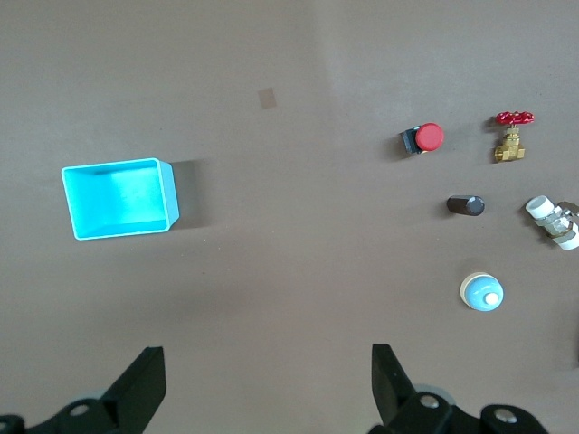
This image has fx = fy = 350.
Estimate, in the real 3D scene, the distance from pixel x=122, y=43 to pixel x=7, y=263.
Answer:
418 mm
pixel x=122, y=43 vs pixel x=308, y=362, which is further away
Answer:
pixel x=308, y=362
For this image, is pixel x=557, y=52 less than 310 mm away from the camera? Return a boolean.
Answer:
false
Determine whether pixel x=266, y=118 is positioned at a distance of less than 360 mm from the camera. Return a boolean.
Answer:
false
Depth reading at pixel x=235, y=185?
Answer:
573 mm
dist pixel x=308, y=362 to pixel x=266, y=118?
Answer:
426 mm
